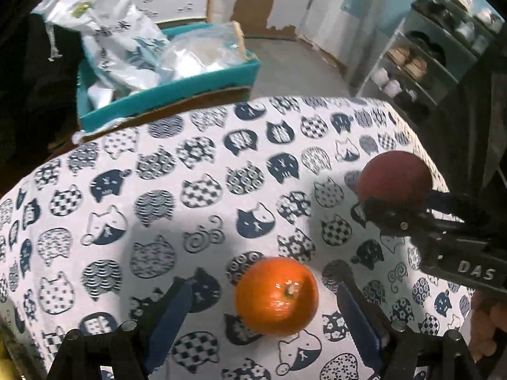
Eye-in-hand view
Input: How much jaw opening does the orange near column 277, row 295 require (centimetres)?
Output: 6.2 centimetres.
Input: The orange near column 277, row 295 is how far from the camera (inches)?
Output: 5.5 inches.
